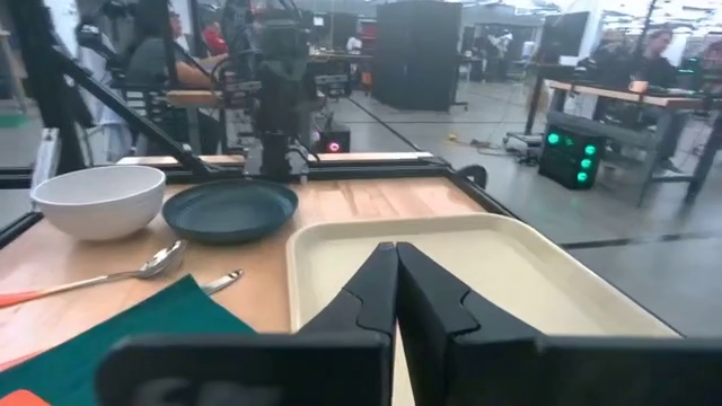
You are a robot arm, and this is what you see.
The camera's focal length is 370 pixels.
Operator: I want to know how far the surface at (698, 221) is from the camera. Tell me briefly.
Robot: In this image, the depth of the surface at (698, 221) is roughly 268.7 cm.
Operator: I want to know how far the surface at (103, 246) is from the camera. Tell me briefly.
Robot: In this image, the depth of the surface at (103, 246) is roughly 47.6 cm.
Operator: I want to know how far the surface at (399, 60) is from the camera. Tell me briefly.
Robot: In this image, the depth of the surface at (399, 60) is roughly 491.3 cm.
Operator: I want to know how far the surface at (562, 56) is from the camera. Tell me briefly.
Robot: In this image, the depth of the surface at (562, 56) is roughly 370.1 cm.
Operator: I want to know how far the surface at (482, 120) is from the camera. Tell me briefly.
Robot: In this image, the depth of the surface at (482, 120) is roughly 485.8 cm.
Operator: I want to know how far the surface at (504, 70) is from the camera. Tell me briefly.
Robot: In this image, the depth of the surface at (504, 70) is roughly 501.5 cm.
